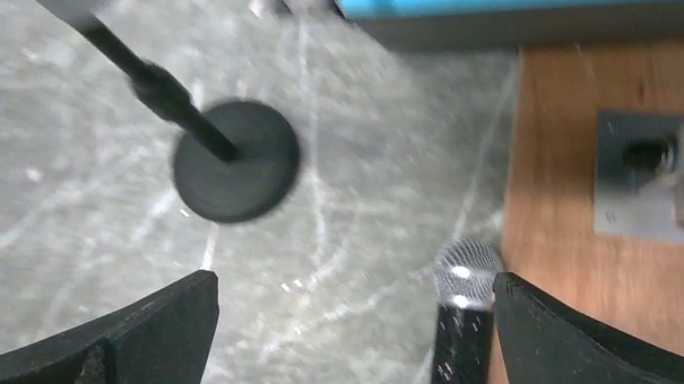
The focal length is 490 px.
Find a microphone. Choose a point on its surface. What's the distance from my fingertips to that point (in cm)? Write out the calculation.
Where the fingertips would meet: pixel (352, 280), depth ≈ 14.9 cm
Microphone: pixel (467, 267), depth ≈ 33.4 cm
Ahead = object depth - fingertip depth = 33.4 - 14.9 = 18.5 cm
Right of the fingertips ≈ 7.1 cm
Down from the fingertips ≈ 1.4 cm
Total distance = √(ahead² + right² + down²) = √(18.5² + 7.1² + 1.4²) = 19.9 cm
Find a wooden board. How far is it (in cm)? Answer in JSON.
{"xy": [667, 291], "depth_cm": 34.9}
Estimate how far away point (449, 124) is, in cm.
40.8
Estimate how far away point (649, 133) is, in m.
0.370
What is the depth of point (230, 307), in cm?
39.4
